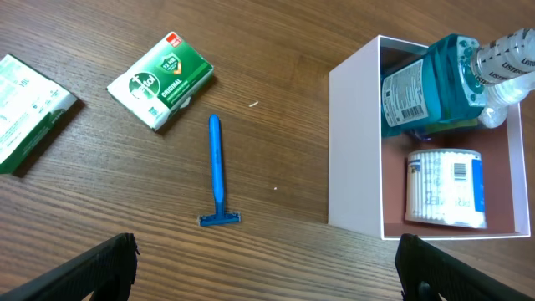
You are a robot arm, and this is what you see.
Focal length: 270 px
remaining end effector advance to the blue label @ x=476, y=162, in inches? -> 7.5 in
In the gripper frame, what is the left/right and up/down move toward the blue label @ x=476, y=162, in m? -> right: 0.231 m / down: 0.070 m
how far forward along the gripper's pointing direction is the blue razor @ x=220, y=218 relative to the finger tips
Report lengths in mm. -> 146 mm
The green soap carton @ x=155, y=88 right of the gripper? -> no
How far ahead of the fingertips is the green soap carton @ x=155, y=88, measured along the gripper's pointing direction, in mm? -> 183 mm
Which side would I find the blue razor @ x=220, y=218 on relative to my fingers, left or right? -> left
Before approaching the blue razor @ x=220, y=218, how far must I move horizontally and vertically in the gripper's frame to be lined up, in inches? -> left: 1.9 in / down: 4.3 in
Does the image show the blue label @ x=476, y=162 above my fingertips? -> yes
